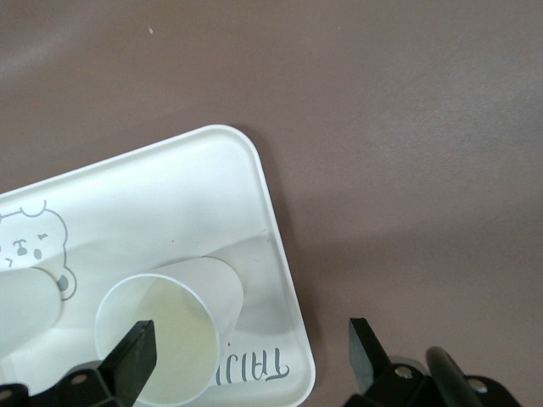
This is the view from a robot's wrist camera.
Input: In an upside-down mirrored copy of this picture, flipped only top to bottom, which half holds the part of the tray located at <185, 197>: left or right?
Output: Left.
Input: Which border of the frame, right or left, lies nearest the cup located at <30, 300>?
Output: Left.
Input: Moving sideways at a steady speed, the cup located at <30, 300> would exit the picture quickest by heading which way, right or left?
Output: Left.
